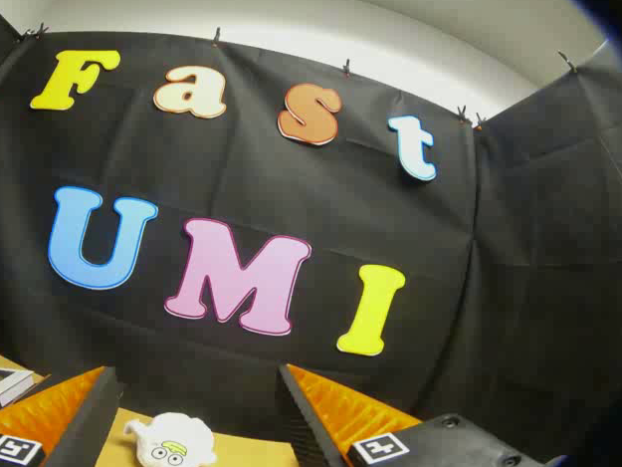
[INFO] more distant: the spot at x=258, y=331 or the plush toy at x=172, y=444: spot at x=258, y=331
